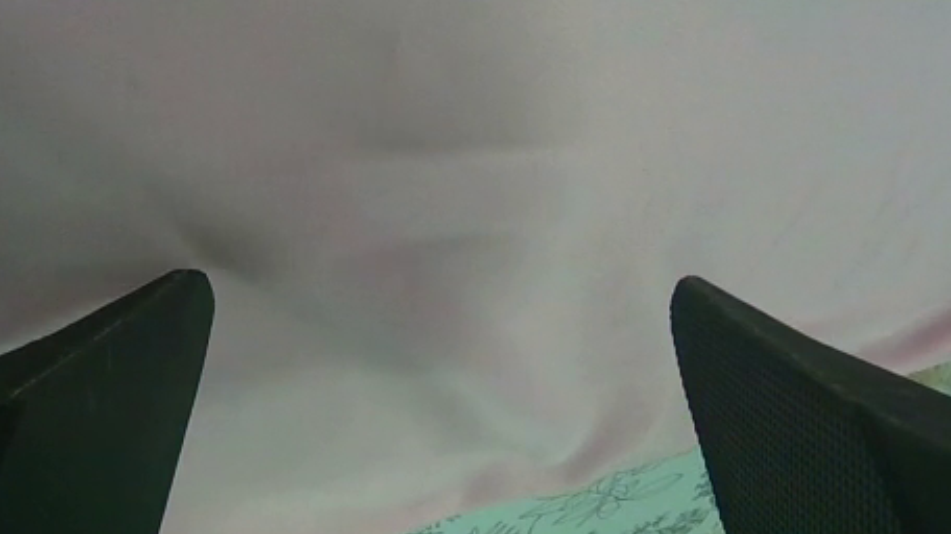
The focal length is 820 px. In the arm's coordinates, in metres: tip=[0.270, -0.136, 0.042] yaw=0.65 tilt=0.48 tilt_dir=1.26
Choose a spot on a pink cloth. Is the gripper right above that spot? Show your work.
Pink cloth: at (451, 17)
Where the gripper would land: (387, 215)
Error right in the picture ≈ 0.013 m
Error up in the picture ≈ 0.043 m
Picture right, in the arm's axes = (cos(yaw), sin(yaw)) = (cos(0.65), sin(0.65)) = (0.796, 0.605)
Picture up, in the arm's axes = (-sin(yaw), cos(yaw)) = (-0.605, 0.796)
Move = error right * picture right + error up * picture up = 0.013 * (0.796, 0.605) + 0.043 * (-0.605, 0.796) = (-0.016, 0.042) m
New position = tip + move = (0.270, -0.136) + (-0.016, 0.042) = (0.254, -0.094) m
Length of the move = sqrt((-0.016)^2 + 0.042^2) = 0.045 m
Lined up (within 0.02 m)? 0.045 >= 0.02, so no
